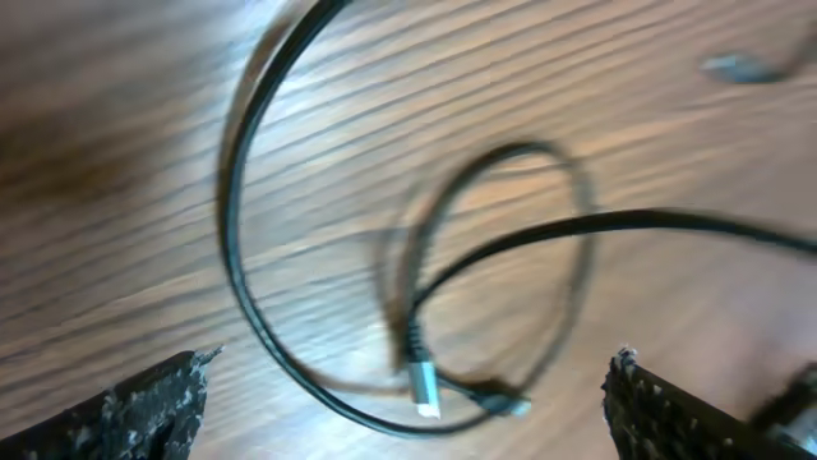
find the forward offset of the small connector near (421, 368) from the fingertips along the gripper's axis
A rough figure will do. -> 3 inches
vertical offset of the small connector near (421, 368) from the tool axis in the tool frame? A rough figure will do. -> down: 3 inches
